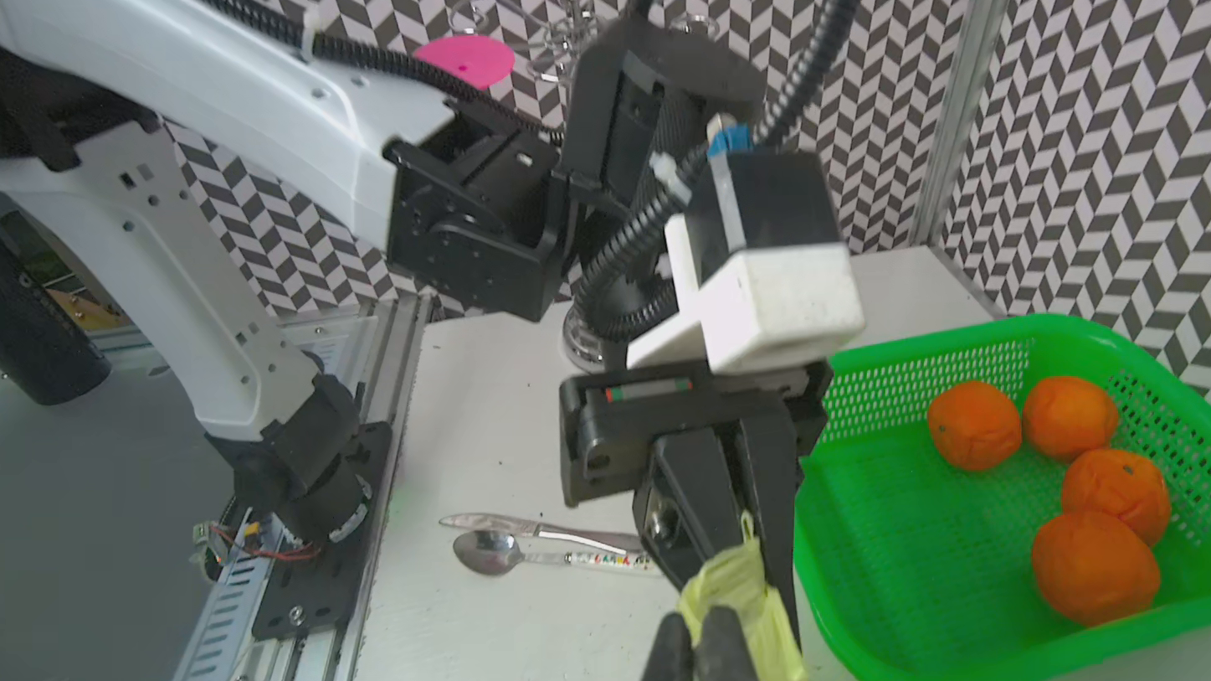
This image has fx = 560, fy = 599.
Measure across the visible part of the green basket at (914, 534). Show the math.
True size ≈ 28.1 cm
Edges: (994, 322), (1102, 659)
Size in pixels = √((1102 − 994)² + (659 − 322)²) = 354 px
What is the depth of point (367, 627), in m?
0.445
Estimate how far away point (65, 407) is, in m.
0.620
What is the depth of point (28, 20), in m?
0.233
